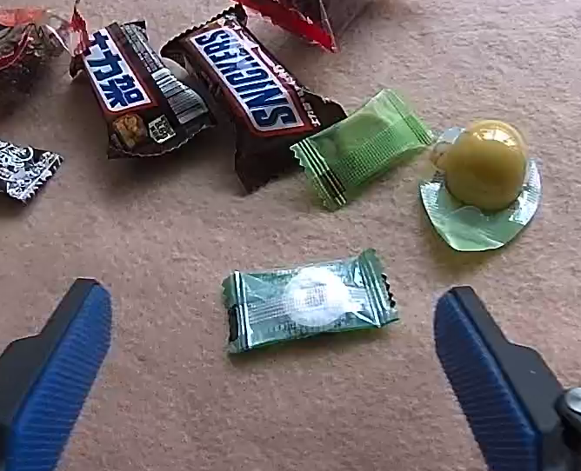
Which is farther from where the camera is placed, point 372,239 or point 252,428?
point 372,239

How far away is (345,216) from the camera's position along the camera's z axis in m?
0.17

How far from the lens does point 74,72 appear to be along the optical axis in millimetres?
213

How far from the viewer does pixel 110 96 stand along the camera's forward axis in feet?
0.62

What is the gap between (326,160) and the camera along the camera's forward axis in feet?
0.57

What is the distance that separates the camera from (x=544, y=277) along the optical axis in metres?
0.15

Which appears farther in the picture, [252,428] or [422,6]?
[422,6]

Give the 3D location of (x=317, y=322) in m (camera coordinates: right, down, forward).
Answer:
(0.007, 0.024, 0.147)

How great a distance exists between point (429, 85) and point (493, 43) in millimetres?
40

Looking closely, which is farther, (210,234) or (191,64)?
(191,64)

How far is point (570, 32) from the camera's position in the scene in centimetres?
20.0

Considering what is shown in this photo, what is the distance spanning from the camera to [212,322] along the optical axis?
15.7cm

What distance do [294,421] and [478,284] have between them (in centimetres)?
6.6

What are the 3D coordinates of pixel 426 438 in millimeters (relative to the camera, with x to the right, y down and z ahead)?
(36, 55, 132)

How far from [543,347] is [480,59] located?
11.9cm

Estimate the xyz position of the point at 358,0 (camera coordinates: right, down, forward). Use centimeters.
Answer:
(2.9, -9.6, 20.5)

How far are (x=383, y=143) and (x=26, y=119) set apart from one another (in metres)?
0.15

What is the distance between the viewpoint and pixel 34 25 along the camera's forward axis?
204 millimetres

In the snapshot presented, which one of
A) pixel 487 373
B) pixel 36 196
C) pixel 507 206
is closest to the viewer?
pixel 487 373

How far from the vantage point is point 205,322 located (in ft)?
0.52

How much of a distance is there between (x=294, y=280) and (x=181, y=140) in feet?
0.23

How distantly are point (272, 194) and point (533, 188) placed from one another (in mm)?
88

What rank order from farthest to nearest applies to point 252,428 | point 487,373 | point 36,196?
point 36,196, point 252,428, point 487,373
